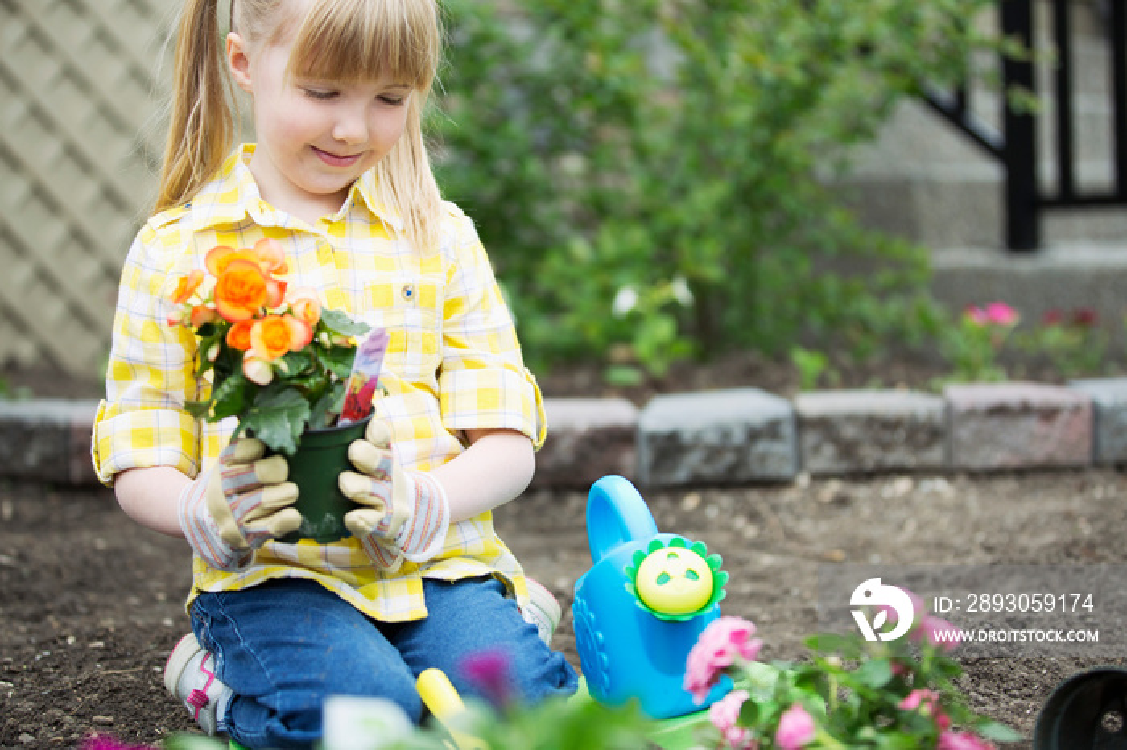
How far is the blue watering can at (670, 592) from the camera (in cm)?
391.4
